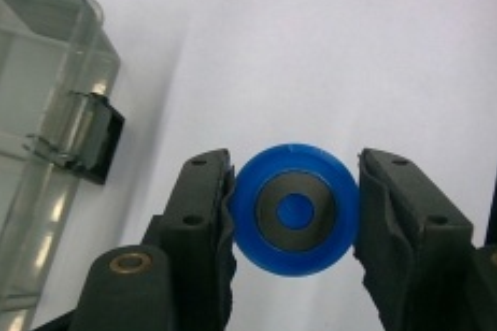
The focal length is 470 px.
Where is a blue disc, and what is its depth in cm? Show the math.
Position in the image: (293, 205)
Edges: (294, 145), (294, 274)
Size in the image = 274 - 145 = 129 px
Physical size ≈ 2.7 cm
Depth = focal length · physical size / size in the image = 470 · 2.7 / 129 = 9.8 cm
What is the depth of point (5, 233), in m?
0.131
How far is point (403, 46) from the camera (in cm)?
18.4
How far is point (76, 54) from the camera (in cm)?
14.2
